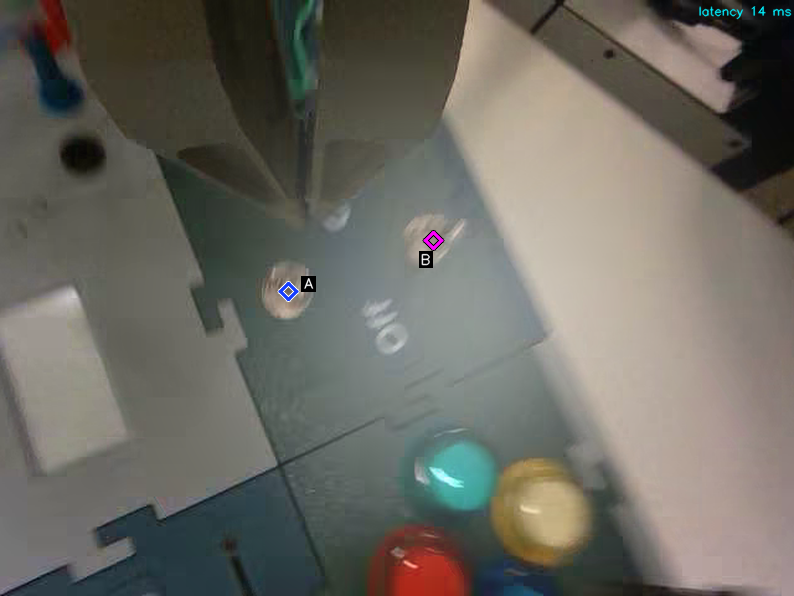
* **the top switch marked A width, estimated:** 0.017 meters
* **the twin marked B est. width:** 0.020 meters
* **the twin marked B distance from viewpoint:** 0.188 meters
